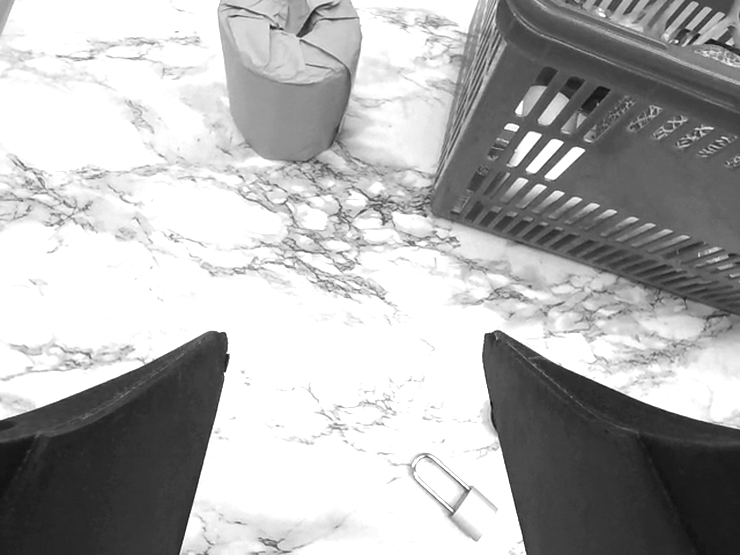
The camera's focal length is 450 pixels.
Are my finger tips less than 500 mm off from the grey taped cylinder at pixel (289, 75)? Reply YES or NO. YES
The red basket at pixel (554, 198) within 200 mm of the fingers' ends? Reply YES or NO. NO
